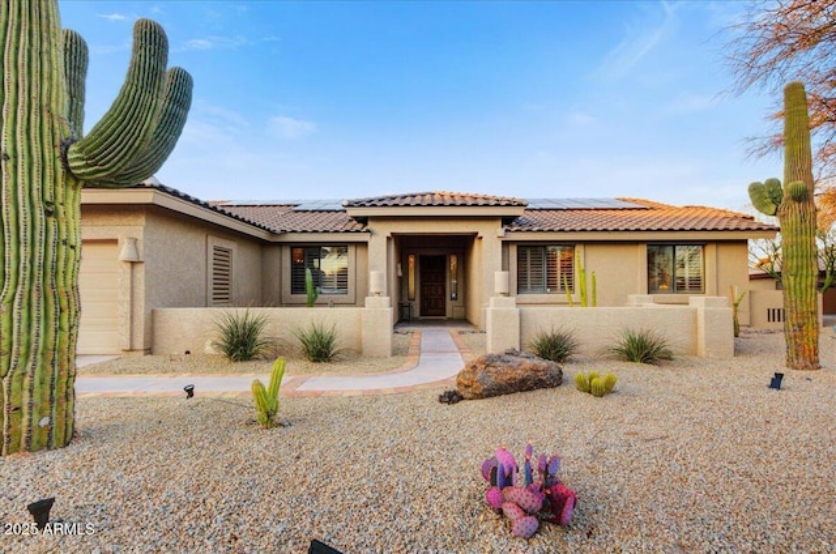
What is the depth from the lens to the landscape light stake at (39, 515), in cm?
235.9
